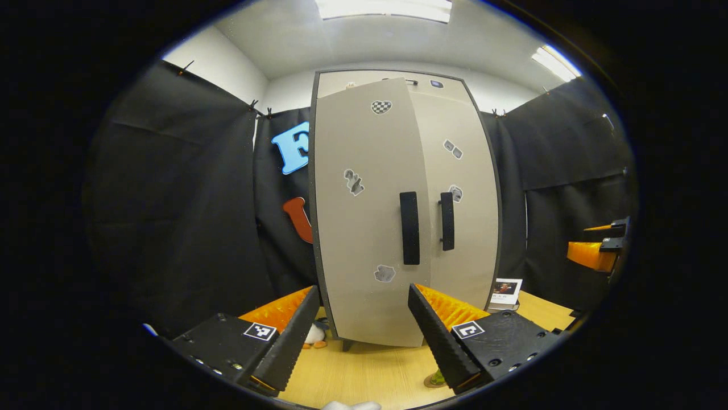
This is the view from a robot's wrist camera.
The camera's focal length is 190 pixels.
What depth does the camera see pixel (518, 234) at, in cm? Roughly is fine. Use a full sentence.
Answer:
Looking through the camera, pixel (518, 234) is about 93cm away.
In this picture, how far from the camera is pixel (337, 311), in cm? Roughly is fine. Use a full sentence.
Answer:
Along the camera's viewing axis, pixel (337, 311) is 42cm out.
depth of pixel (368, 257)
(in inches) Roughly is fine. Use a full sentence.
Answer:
Seen from the camera, pixel (368, 257) lies at a depth of 16in.
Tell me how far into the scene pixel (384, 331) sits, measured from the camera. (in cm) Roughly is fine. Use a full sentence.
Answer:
Relative to the camera, pixel (384, 331) sits at a depth of 39cm.
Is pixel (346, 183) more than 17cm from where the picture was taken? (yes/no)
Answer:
Yes.
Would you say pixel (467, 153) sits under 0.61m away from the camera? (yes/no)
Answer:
Yes.
